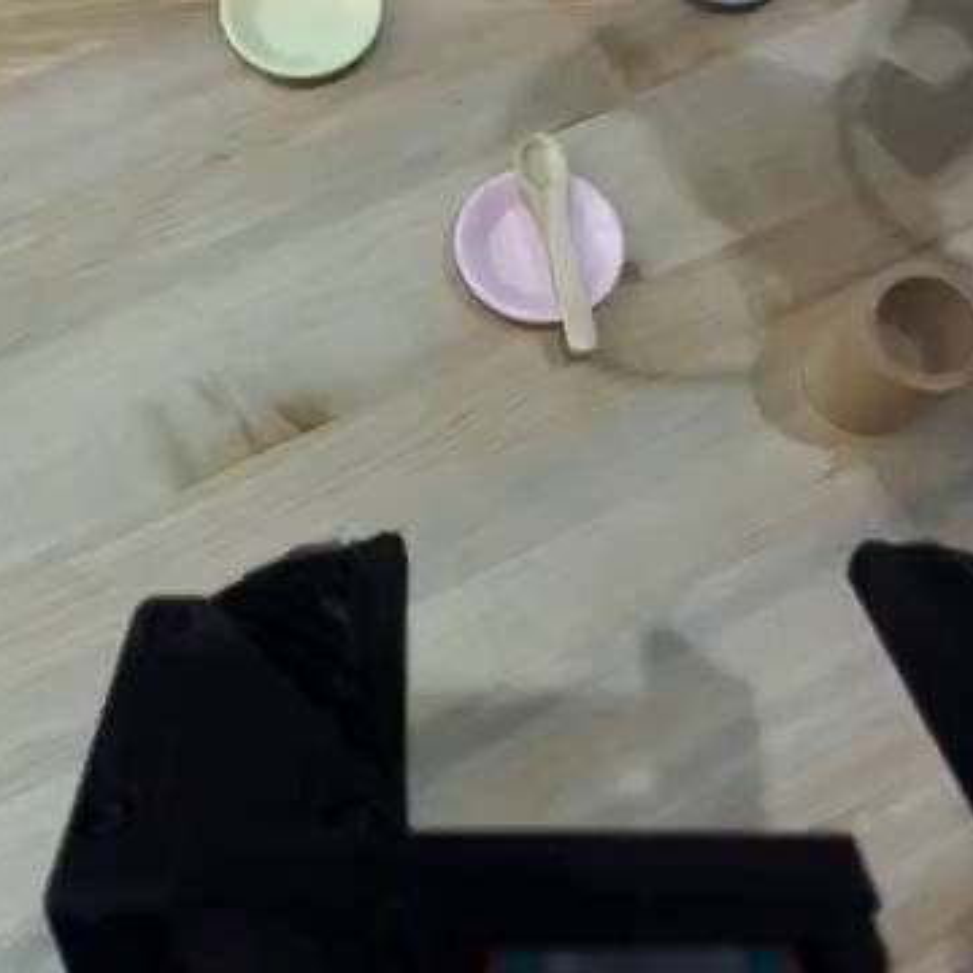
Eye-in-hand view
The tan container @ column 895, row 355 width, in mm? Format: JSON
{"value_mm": 52}
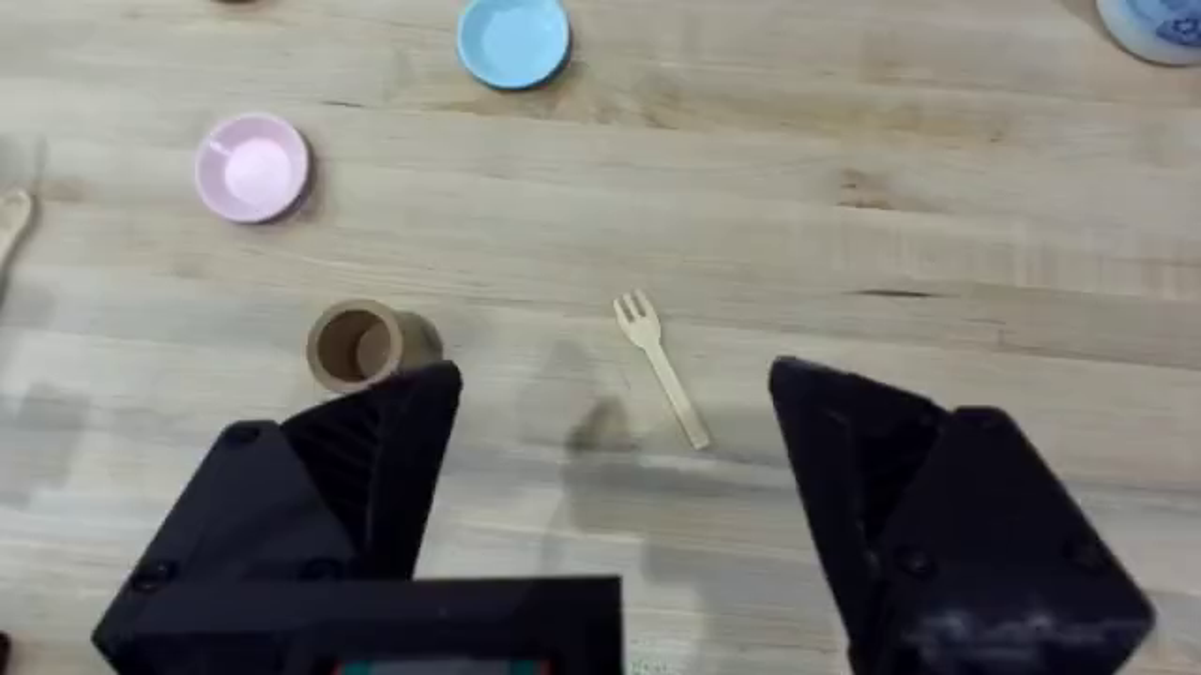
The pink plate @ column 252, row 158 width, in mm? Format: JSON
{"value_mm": 81}
